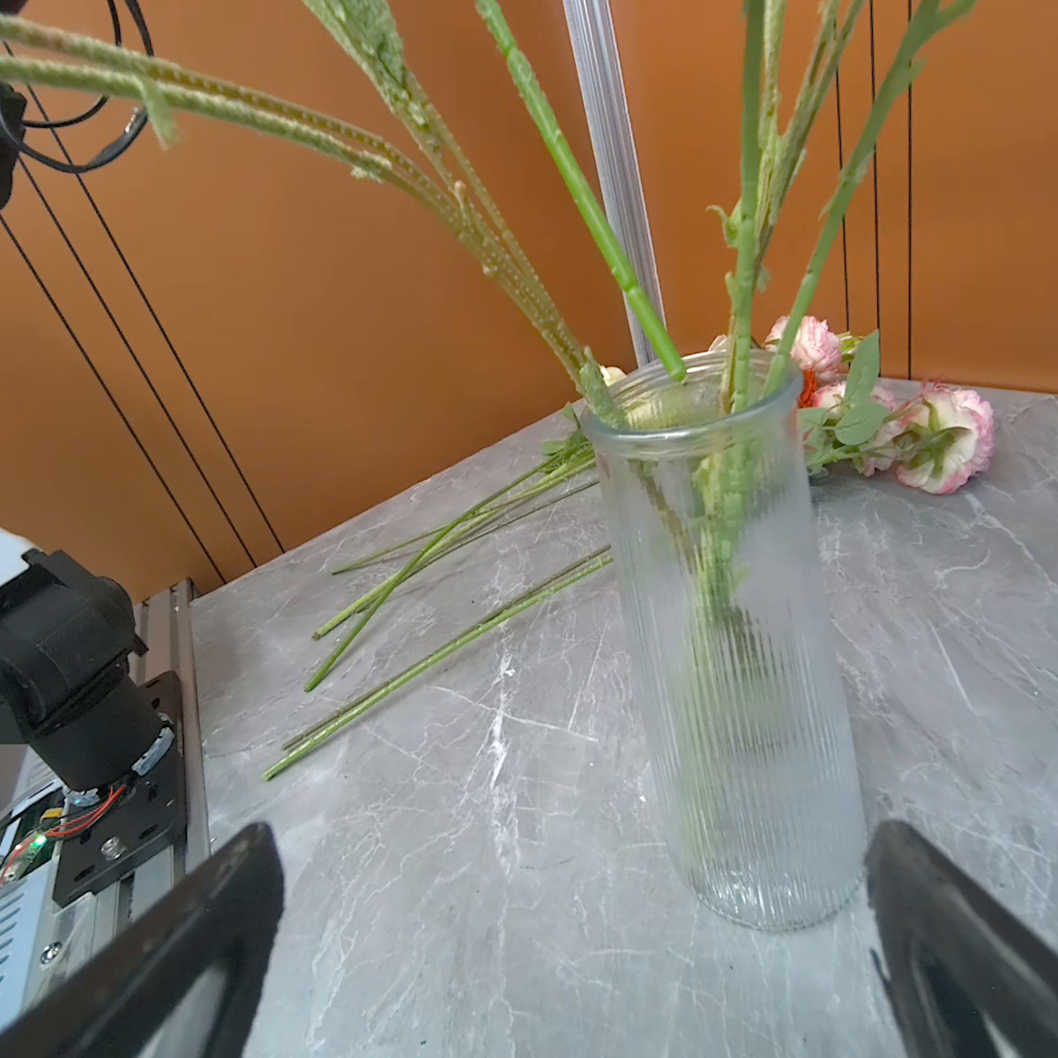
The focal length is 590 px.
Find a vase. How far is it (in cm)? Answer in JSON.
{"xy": [702, 475], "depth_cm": 16.6}
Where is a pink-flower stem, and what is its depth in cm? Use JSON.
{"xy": [314, 736], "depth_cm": 40.9}
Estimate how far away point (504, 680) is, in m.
0.40
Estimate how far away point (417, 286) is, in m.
0.76
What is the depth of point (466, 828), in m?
0.32
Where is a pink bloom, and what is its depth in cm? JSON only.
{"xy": [955, 443], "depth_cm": 42.8}
